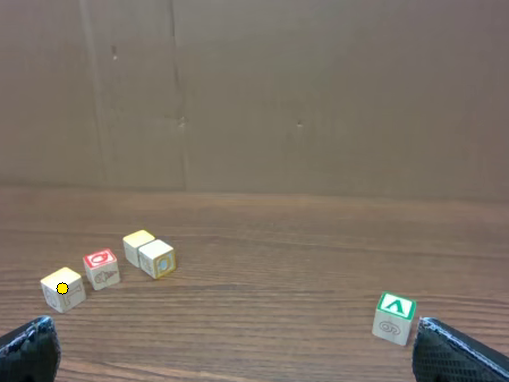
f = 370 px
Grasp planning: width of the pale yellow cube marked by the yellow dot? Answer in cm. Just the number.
4.1
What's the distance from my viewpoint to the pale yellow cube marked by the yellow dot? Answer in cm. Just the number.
36.9
